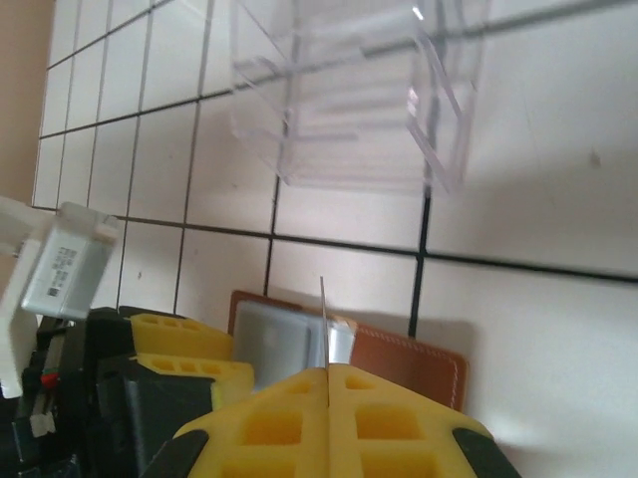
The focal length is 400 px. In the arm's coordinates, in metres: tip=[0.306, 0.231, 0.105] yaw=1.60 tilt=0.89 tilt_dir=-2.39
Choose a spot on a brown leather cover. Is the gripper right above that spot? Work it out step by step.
Brown leather cover: pixel (426, 368)
Spot straight below the gripper: (469, 350)
Error right in the image ≈ -0.017 m
Error up in the image ≈ -0.008 m
Image right, in the arm's axes = (cos(yaw), sin(yaw)) = (cos(1.60), sin(1.60)) = (-0.029, 1.000)
Image up, in the arm's axes = (-sin(yaw), cos(yaw)) = (-1.000, -0.029)
Move = error right × image right + error up × image up = -0.017 × (-0.029, 1.000) + (-0.008) × (-1.000, -0.029) = (0.008, -0.017) m
New position = tip + move = (0.306, 0.231) + (0.008, -0.017) = (0.314, 0.214) m
Length of the move = √(0.008² + (-0.017)²) = 0.019 m
Lined up (within 0.02 m)? 0.019 < 0.02, so yes
